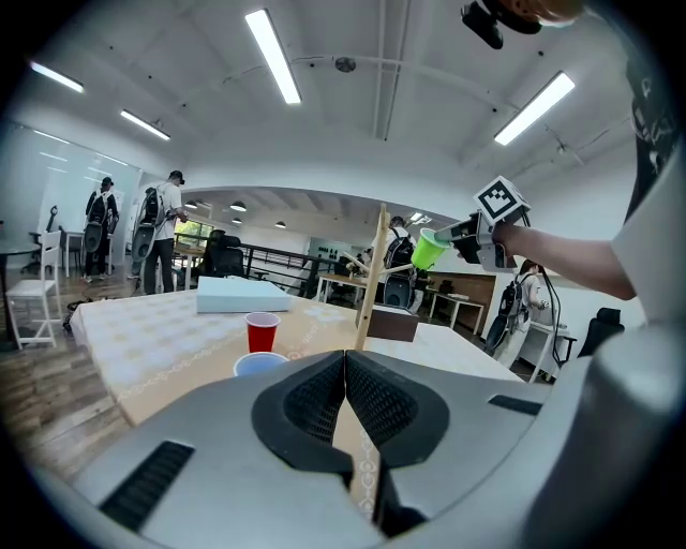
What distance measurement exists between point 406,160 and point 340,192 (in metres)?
1.486

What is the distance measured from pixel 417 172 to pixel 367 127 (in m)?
1.390

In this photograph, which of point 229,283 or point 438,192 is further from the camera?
point 438,192

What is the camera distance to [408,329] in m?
0.527

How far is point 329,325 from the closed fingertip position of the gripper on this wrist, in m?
0.475

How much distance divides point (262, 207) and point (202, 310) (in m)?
5.356

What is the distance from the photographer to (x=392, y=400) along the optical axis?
0.060 m

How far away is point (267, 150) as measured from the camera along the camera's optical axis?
2824 millimetres

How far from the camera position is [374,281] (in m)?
0.326

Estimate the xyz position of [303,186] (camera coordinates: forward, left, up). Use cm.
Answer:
(286.0, 74.4, 165.9)

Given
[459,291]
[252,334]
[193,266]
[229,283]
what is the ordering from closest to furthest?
[252,334] → [229,283] → [193,266] → [459,291]

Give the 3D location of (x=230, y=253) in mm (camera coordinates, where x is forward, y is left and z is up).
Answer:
(2103, 1638, 275)

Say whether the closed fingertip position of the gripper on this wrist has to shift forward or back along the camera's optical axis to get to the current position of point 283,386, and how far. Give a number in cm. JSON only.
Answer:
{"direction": "back", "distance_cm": 5.1}

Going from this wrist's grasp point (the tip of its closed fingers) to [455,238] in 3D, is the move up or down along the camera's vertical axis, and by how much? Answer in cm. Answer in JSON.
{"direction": "up", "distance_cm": 12.2}

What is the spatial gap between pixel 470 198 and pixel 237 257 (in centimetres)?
437.5

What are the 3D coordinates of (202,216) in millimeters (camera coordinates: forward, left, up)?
(4433, 4888, 1959)

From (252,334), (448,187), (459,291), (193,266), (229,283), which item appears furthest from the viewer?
(459,291)

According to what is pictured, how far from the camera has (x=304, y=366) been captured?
79mm

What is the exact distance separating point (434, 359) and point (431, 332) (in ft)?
0.909

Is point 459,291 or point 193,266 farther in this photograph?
point 459,291

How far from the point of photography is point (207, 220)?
14.581ft

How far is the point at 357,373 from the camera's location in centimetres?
8.7

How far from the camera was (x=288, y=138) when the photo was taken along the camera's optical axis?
2.772 m

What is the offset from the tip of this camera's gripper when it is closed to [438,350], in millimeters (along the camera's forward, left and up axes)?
(369, -322, -214)

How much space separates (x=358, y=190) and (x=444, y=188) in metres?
1.709

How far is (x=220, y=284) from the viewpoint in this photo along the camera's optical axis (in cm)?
52.6
